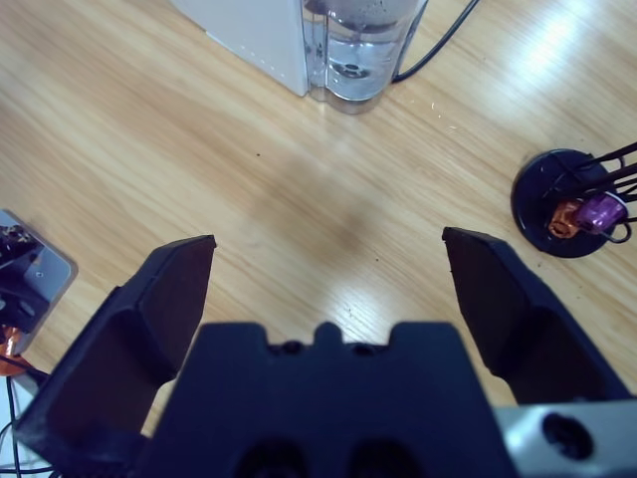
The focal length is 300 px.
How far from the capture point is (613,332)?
0.30 m

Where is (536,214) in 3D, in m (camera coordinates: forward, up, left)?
(0.292, 0.038, -0.209)

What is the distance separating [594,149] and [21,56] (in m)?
0.63

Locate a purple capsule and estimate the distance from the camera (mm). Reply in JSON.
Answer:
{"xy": [599, 211], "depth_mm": 231}

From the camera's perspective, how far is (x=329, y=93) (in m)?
0.29

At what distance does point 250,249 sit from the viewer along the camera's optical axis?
296 millimetres

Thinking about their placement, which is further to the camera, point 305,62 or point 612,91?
point 612,91

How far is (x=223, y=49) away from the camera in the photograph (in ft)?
1.01

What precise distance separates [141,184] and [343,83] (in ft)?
0.73

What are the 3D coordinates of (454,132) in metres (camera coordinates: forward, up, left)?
(0.306, 0.124, -0.132)

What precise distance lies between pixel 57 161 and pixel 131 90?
107mm

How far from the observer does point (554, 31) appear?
1.024 ft

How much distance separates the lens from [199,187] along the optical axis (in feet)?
0.98

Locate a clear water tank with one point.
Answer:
(363,45)

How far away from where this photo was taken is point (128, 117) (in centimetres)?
30.2

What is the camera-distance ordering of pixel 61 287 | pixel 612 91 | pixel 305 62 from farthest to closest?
pixel 612 91 → pixel 61 287 → pixel 305 62

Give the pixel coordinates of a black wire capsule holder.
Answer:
(534, 197)

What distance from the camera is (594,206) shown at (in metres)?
0.23

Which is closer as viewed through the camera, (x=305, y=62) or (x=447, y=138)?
(x=305, y=62)

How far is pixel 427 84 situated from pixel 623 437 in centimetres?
34.1
